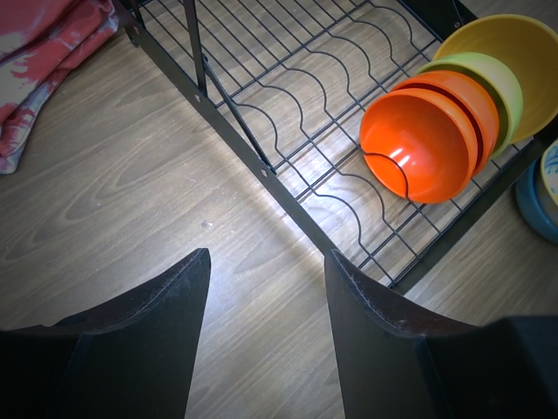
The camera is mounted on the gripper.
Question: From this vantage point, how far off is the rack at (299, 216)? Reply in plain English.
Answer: It's roughly 31.7 cm from the lens.

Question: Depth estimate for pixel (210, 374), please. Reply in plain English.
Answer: Pixel (210, 374) sits about 31.3 cm away.

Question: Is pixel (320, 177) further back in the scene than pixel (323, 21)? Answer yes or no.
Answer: No.

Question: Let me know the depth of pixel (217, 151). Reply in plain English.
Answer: The camera is 36.6 cm from pixel (217, 151).

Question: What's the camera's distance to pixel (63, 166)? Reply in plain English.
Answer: I'd say 34.7 cm.

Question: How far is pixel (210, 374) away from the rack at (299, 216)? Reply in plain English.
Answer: Around 16.7 cm, point to point.

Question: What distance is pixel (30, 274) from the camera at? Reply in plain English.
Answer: I'd say 31.9 cm.

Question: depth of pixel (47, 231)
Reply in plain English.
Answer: Looks like 33.0 cm.

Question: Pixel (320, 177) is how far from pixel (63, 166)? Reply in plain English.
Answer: It's about 26.5 cm.

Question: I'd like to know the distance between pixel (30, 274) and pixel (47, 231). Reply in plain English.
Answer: approx 4.2 cm

